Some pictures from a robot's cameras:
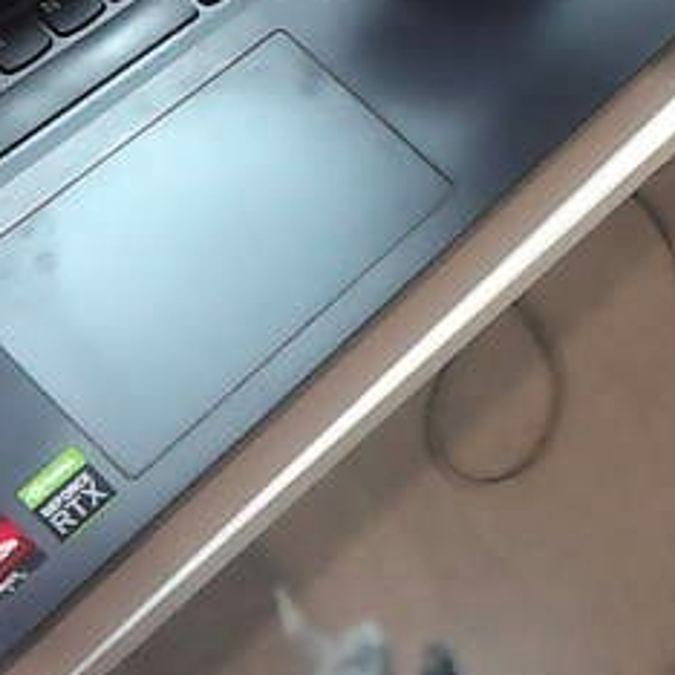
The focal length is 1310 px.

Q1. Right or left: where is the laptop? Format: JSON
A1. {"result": "left"}

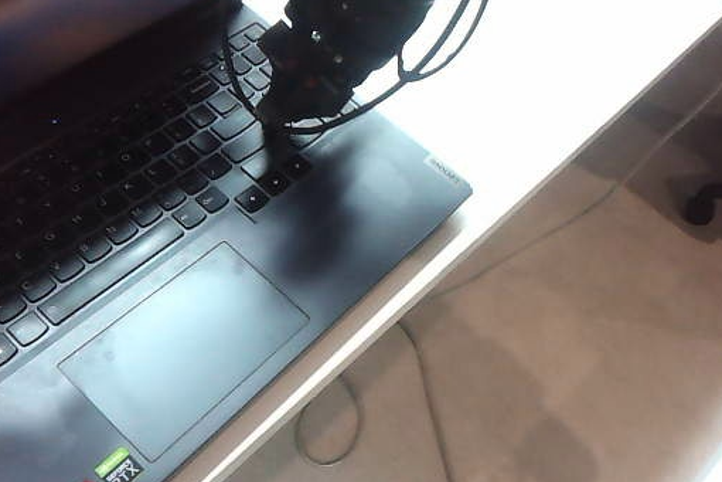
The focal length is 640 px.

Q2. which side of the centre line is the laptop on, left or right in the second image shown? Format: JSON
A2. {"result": "left"}

